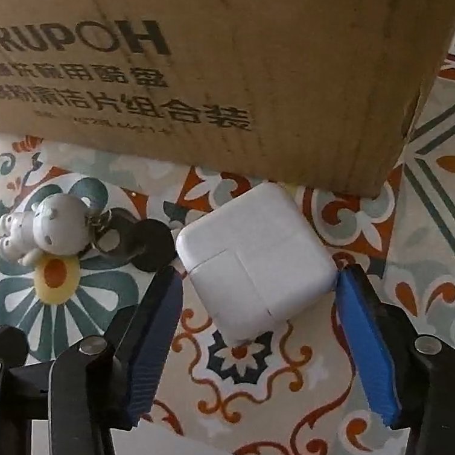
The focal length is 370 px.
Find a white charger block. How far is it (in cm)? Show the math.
Position in the image: (257, 264)
Edge pixels: (198, 295), (312, 229)
Apparent size = sqrt((312 - 198)^2 + (295 - 229)^2) = 132 px
True size ≈ 3.9 cm
Distance = focal length * true size / apparent size = 370 * 3.9 / 132 = 10.9 cm
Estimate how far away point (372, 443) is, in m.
0.109
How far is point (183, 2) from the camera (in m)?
0.067
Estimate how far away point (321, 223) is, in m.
0.148
